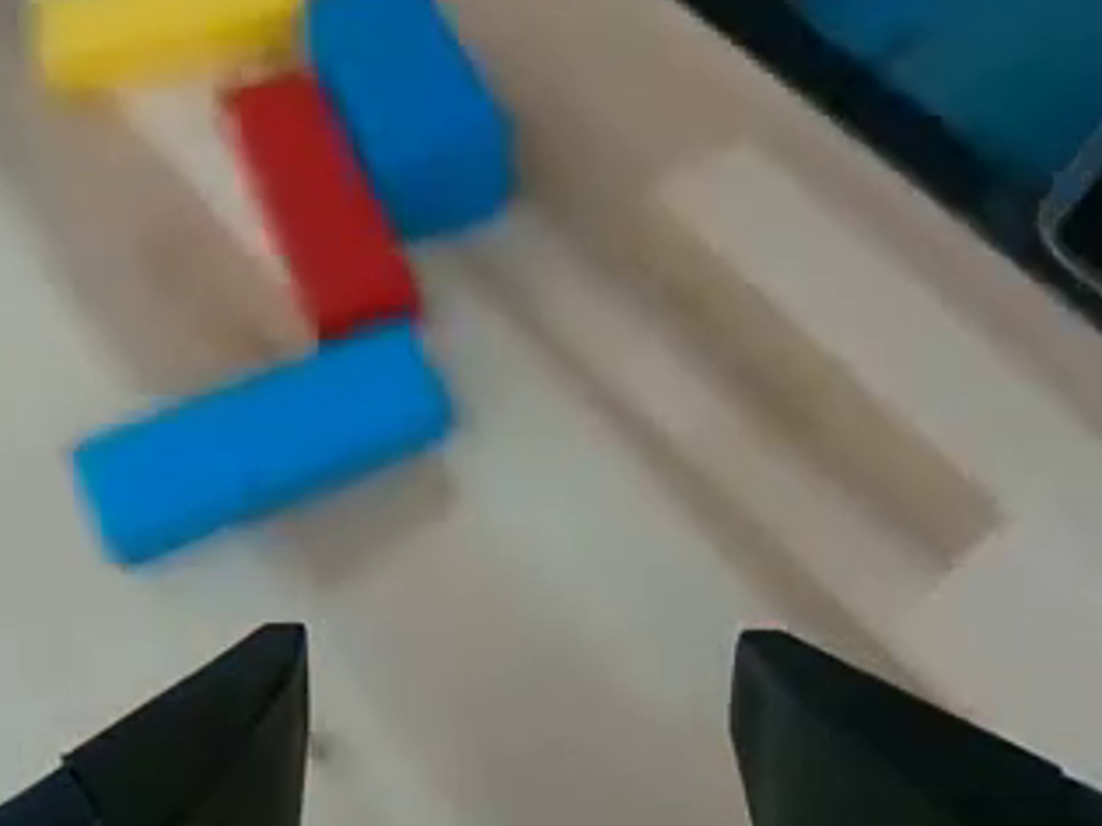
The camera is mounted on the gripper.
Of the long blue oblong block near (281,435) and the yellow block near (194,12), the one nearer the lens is the long blue oblong block.
